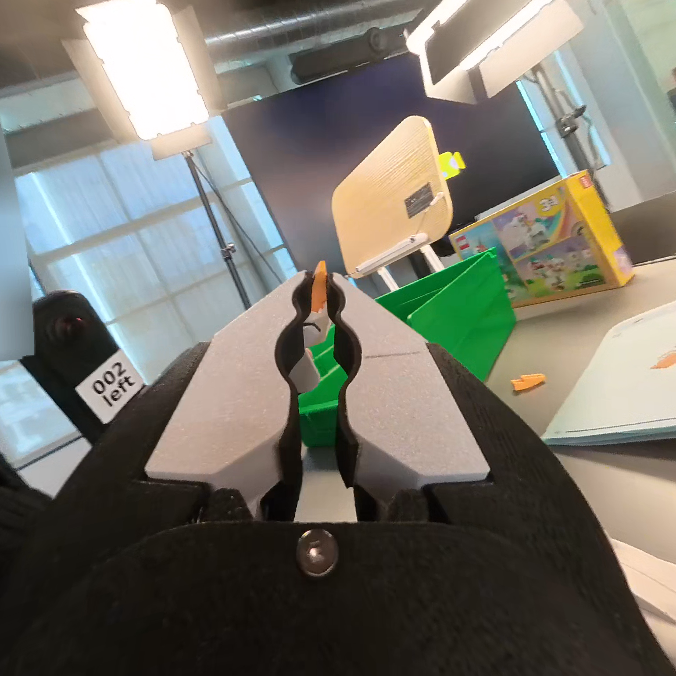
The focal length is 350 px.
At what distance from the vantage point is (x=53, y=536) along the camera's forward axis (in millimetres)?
57

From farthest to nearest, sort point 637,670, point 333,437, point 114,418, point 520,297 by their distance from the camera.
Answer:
point 520,297
point 333,437
point 114,418
point 637,670

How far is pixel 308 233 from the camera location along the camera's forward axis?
1673 millimetres

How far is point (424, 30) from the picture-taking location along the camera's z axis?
53.2 cm

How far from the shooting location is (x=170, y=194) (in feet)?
9.303

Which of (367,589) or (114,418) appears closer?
(367,589)

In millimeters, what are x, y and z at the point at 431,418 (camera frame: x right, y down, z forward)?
(19, 16, 78)

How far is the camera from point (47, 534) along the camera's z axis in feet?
0.187

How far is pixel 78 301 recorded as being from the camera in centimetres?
20.5

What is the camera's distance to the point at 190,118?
966 mm

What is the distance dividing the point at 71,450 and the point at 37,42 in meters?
2.674

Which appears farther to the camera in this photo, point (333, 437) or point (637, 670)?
point (333, 437)

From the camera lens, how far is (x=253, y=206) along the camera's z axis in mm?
3068

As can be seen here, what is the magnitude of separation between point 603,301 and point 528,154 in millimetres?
2082

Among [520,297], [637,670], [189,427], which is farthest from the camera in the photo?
[520,297]

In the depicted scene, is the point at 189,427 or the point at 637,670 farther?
the point at 189,427

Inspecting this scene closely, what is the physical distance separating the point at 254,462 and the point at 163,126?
47.38 inches

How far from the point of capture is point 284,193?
1635mm

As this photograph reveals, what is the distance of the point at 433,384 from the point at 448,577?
41 millimetres

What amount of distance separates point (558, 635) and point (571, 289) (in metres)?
0.513

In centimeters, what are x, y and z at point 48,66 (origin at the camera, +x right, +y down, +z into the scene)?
(-169.1, -158.7, 184.4)

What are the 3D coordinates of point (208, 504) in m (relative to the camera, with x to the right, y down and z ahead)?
(-0.022, 0.028, 0.062)

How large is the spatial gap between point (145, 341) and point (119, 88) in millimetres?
2298
